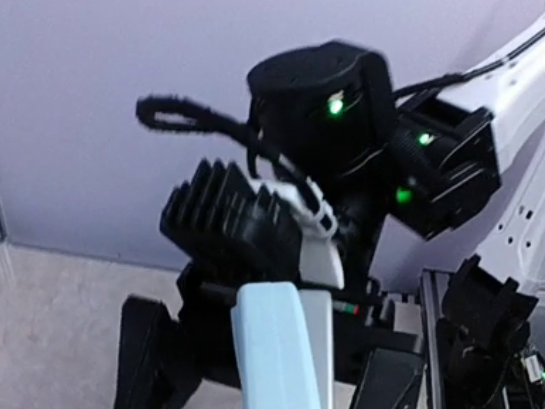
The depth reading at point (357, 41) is 58.1 centimetres.
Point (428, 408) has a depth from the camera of 48.4 centimetres.
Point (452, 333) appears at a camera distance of 56.4 centimetres.
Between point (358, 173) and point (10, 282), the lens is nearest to point (358, 173).
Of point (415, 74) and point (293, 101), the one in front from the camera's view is point (293, 101).
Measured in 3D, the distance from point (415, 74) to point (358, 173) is 38.4 centimetres.
